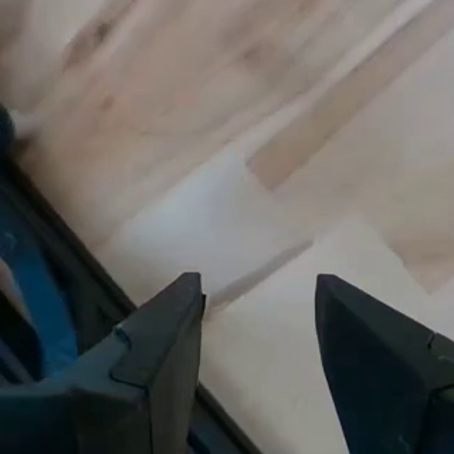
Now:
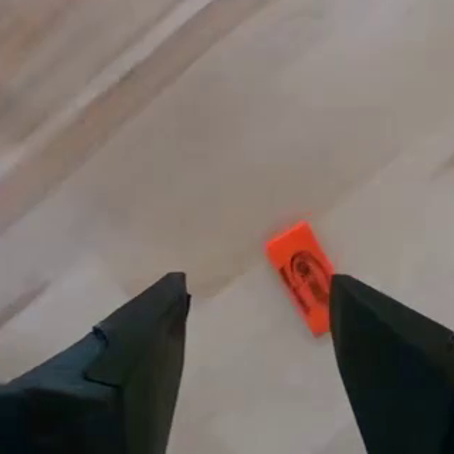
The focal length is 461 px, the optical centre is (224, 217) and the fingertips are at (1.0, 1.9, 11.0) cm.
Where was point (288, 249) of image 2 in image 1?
out of view
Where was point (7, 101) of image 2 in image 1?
[285, 61]
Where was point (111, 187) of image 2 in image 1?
[381, 142]
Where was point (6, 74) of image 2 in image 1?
[283, 36]
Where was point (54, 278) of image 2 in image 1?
[317, 236]
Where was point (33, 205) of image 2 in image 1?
[303, 161]
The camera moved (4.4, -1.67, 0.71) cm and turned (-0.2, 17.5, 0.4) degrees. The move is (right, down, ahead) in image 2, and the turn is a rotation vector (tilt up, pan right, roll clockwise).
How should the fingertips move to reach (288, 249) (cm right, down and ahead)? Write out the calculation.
Match in image 1: out of view, so can't triangulate
Depth by eye ≈ 17.2 cm
Right of the camera = (x − centre x) × depth ÷ focal length = (288 − 224) × 17.2 ÷ 461 = 2.4 cm
Down from the camera = (y − centre y) × depth ÷ focal length = (249 − 217) × 17.2 ÷ 461 = 1.2 cm
Offset = (right, down, depth) − fingertips = (2.4, 1.2, 17.2) − (1.0, 1.9, 11.0) = (1.4, -0.7, 6.2) cm
Between the fingers? no
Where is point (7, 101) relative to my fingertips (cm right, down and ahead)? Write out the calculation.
Match in image 1: (285, 61)
Lens distortion: small
Corrected for the turn = (285, 61) rotated by (0.2, -17.5, -0.4) degrees = (142, 58)
Disparity in x = 142 − 7 = 135 px
Pixels from centre = 142 − 224 = -82 px
Depth = (focal length × move right − pixels from centre × move ahead) ÷ disparity = (461 × 4.4 − (-82) × 0.71) ÷ 135 = (2028.4 − (-58.22)) ÷ 135 = 2086.62 ÷ 135 = 15.5 cm
Right of the camera = (x − centre x) × depth ÷ focal length = (7 − 224) × 15.5 ÷ 461 = -7.3 cm
Down from the camera = (y − centre y) × depth ÷ focal length = (101 − 217) × 15.5 ÷ 461 = -3.9 cm
Offset = (right, down, depth) − fingertips = (-7.3, -3.9, 15.5) − (1.0, 1.9, 11.0) = (-8.3, -5.8, 4.5) cm
Between the fingers? no
